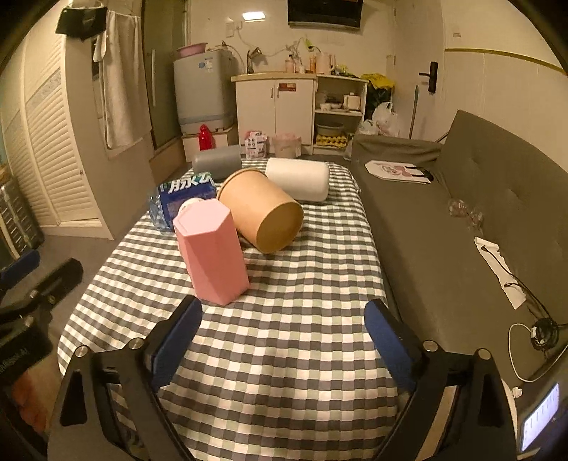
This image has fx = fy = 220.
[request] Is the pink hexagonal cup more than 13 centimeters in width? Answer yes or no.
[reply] no
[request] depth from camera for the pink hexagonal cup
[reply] From the viewpoint of this photo, the pink hexagonal cup is 16.5 centimeters away.
